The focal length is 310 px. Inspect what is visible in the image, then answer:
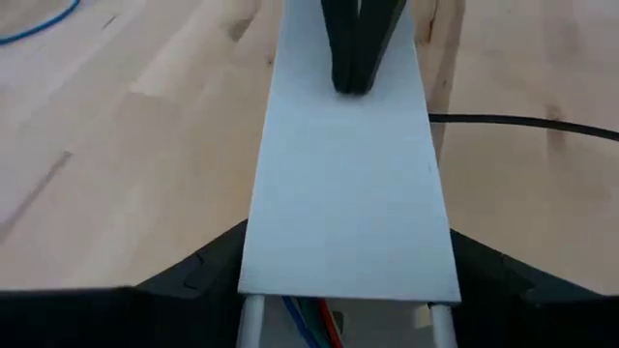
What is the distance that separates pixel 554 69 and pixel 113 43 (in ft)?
0.984

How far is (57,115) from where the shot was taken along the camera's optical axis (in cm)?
19.2

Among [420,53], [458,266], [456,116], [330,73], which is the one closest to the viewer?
[458,266]

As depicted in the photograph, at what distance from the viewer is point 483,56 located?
19.6 cm

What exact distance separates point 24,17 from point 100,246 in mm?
242

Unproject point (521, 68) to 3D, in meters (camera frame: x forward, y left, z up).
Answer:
(0.188, -0.127, 0.066)

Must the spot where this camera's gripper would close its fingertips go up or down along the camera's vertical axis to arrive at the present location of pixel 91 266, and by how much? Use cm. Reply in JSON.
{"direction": "down", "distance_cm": 2.3}

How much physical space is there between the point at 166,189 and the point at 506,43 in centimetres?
22.5

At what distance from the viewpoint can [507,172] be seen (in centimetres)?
14.9

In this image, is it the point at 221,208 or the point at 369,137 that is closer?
the point at 369,137

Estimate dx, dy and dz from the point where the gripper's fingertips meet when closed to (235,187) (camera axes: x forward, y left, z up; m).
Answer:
(0.045, 0.048, 0.014)

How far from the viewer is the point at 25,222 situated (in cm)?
15.9

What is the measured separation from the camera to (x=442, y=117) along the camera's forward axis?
17.0cm

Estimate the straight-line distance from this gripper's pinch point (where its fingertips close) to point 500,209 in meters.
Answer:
0.080

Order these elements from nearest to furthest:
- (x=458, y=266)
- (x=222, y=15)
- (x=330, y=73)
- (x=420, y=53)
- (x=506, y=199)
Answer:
(x=458, y=266), (x=330, y=73), (x=506, y=199), (x=420, y=53), (x=222, y=15)

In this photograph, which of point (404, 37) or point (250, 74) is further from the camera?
point (250, 74)

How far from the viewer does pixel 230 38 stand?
225 mm

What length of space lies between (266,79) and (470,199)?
0.446 ft

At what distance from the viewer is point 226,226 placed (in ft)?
0.470

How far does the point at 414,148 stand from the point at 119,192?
14.8 cm

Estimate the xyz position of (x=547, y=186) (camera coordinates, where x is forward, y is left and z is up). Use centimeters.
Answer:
(14.4, -11.0, -0.4)

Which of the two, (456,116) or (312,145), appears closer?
(312,145)

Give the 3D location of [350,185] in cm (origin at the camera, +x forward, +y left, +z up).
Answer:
(8.7, -1.1, -0.2)

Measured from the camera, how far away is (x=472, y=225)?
0.136 meters

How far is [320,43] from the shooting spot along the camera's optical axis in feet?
0.402

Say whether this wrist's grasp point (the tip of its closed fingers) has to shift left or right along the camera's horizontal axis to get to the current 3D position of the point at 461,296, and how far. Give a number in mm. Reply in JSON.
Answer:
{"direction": "right", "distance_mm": 26}

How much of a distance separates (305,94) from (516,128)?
0.124 meters
